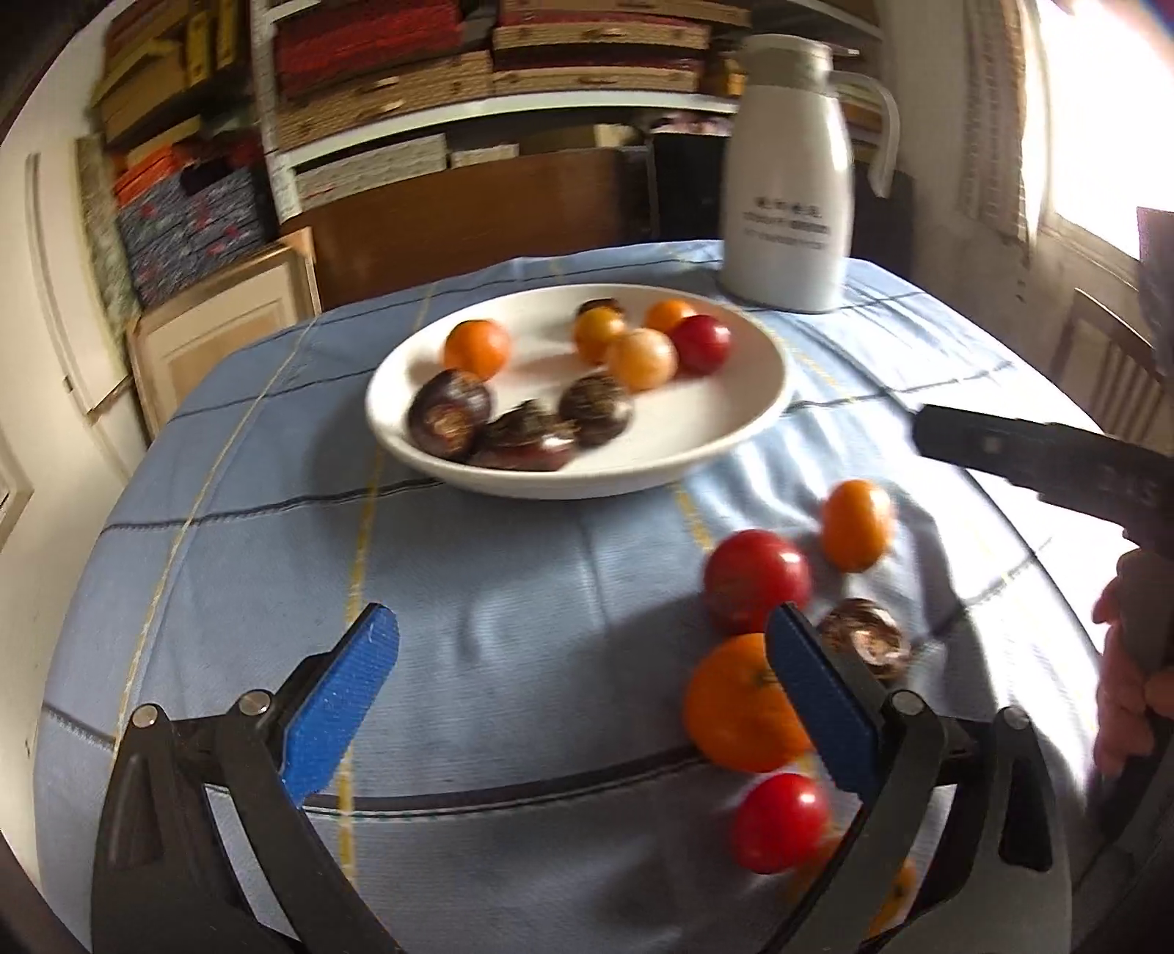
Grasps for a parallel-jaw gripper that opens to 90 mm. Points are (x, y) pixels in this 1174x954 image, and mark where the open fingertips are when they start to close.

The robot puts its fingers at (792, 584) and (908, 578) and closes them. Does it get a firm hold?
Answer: No

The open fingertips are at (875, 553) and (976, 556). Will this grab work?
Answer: No

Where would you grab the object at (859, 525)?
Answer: [[793, 513], [898, 573]]

